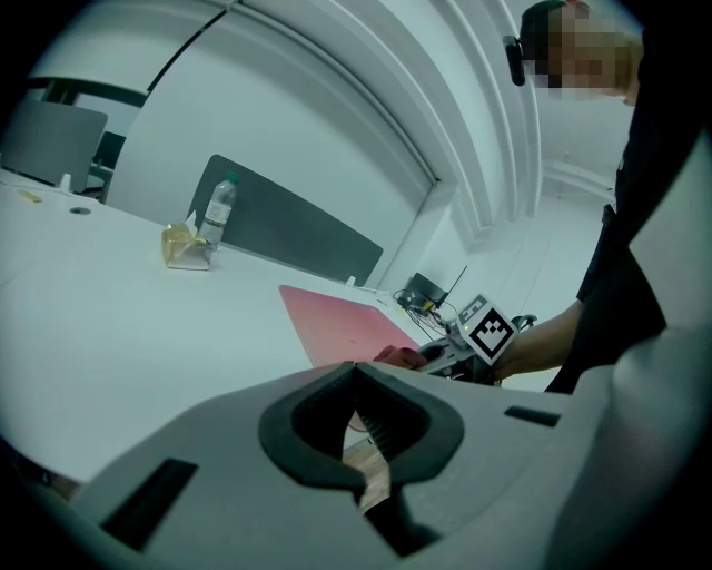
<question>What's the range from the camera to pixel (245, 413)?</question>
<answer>about 4.7 centimeters</answer>
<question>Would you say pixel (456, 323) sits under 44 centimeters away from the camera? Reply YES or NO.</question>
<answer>YES</answer>
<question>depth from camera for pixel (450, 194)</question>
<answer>about 115.6 centimeters</answer>
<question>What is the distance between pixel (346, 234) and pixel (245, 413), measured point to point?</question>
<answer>about 69.7 centimeters</answer>
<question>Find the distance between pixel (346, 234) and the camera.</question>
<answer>about 69.5 centimeters</answer>
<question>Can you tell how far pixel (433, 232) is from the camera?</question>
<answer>about 119.0 centimeters</answer>
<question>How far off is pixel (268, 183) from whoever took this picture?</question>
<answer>about 43.9 centimeters</answer>
